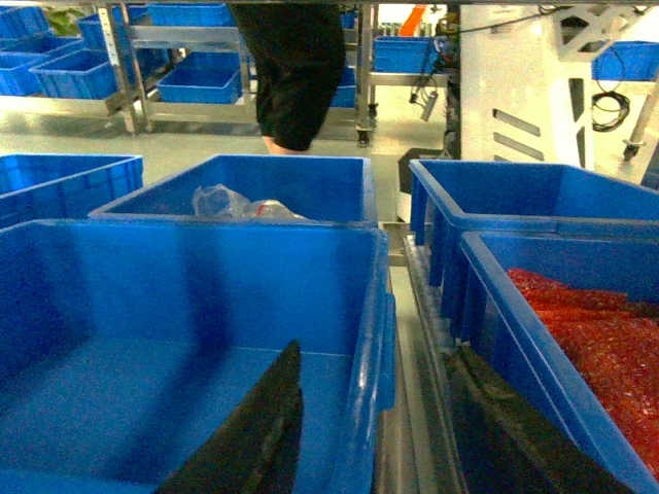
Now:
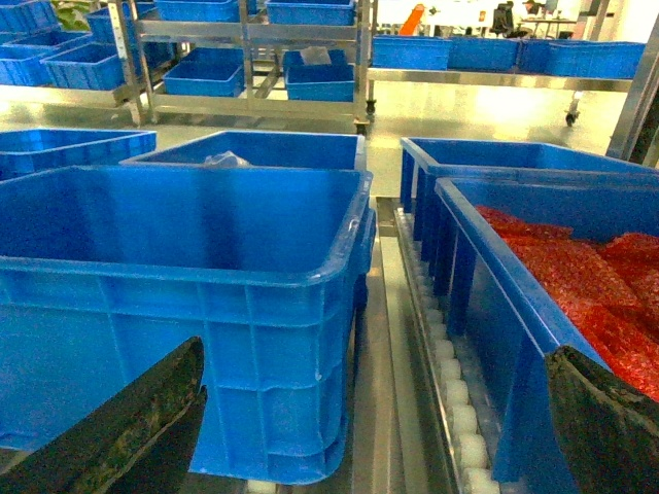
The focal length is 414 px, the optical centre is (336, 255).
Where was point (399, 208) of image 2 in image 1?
[408, 236]
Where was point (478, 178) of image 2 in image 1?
[511, 231]
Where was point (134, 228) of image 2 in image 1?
[108, 292]
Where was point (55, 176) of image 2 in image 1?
[10, 237]
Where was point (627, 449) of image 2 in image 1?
on the gripper
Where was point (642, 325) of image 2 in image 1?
out of view
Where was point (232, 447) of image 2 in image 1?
out of view
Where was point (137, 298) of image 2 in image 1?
out of view
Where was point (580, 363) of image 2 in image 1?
on the gripper
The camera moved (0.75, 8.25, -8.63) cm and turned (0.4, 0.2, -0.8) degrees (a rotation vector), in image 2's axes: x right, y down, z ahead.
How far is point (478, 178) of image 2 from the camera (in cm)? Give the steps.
In image 1: (511, 231)
Lens distortion: small
Without the rotation = (511, 231) rotated by (-0.4, -0.2, 0.8) degrees = (510, 236)
Disparity in y = 236 − 178 = 58 px
Pixels from centre = 236 − 255 = -19 px
Depth = (focal length × move down − pixels from centre × move ahead) / disparity = (414 × 8.25 − (-19) × (-8.63)) / 58 = (3415.5 − 163.97) / 58 = 3251.53 / 58 = 56.1 cm
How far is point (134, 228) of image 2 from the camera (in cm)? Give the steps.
In image 1: (108, 292)
Lens distortion: small
Without the rotation = (108, 292) rotated by (-0.4, -0.2, 0.8) degrees = (105, 292)
Disparity in y = 292 − 228 = 64 px
Pixels from centre = 292 − 255 = 37 px
Depth = (focal length × move down − pixels from centre × move ahead) / disparity = (414 × 8.25 − 37 × (-8.63)) / 64 = (3415.5 − (-319.31)) / 64 = 3734.81 / 64 = 58.4 cm
